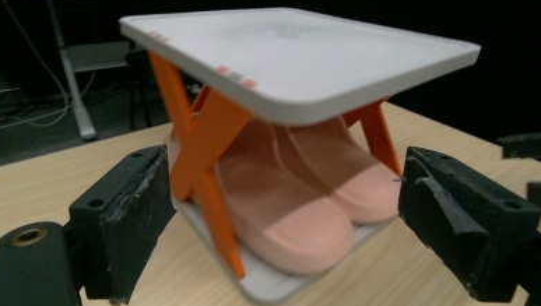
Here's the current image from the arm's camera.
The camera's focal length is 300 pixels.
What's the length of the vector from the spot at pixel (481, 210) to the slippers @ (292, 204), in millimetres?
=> 209 millimetres
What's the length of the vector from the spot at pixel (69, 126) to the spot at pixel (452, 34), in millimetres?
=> 1912 millimetres
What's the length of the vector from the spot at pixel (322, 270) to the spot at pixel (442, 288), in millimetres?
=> 109 millimetres
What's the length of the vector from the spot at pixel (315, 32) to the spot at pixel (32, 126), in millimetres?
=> 2012 millimetres
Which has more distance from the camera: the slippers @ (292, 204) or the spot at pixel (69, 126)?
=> the spot at pixel (69, 126)
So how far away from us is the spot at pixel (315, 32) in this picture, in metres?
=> 0.292 metres
